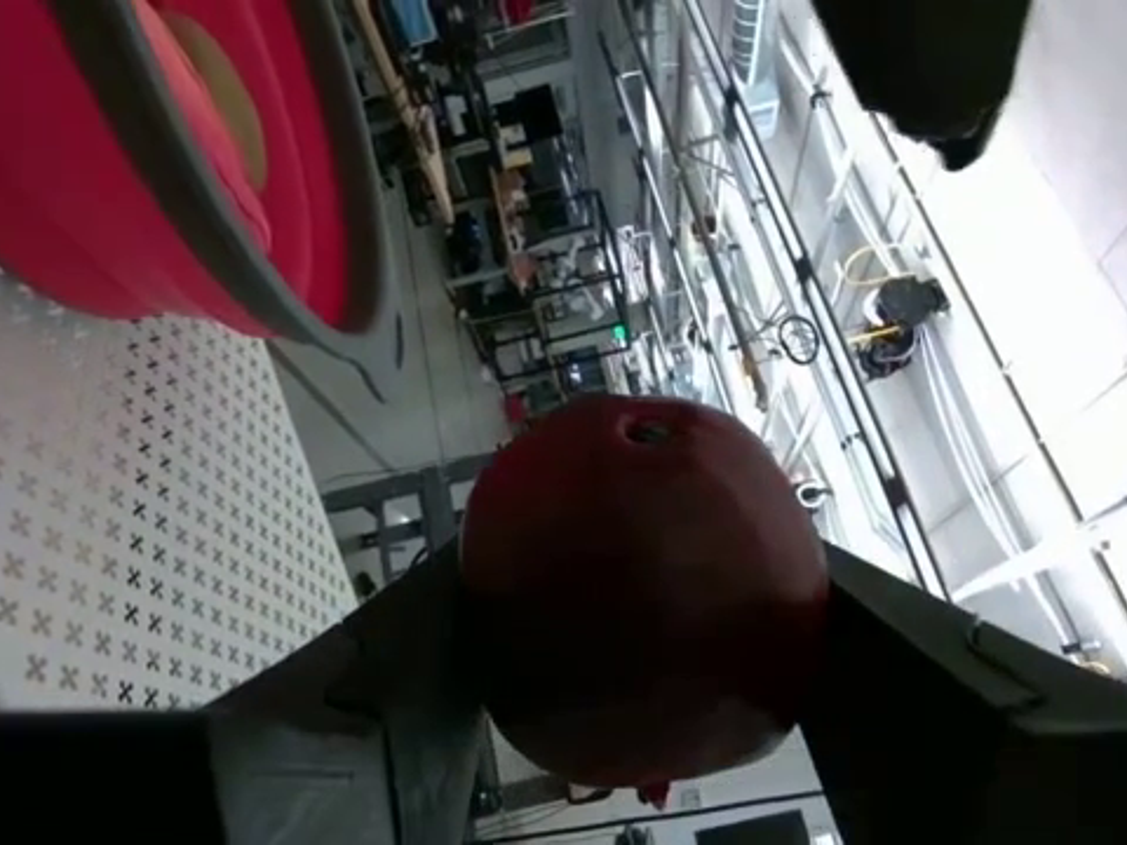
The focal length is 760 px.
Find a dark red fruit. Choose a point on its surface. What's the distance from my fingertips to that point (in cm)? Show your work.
Where the fingertips would meet: pixel (626, 555), depth ≈ 10.9 cm
Dark red fruit: pixel (646, 564), depth ≈ 7.6 cm
Forward = object depth - fingertip depth = 7.6 - 10.9 = -3.3 cm
Right of the fingertips ≈ -0.1 cm
Down from the fingertips ≈ -0.5 cm
Total distance = sqrt(forward^2 + right^2 + down^2) = sqrt((-3.3)^2 + (-0.1)^2 + (-0.5)^2) = 3.3 cm
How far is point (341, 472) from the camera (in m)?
3.336
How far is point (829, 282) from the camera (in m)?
4.595
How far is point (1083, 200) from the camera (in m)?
3.197
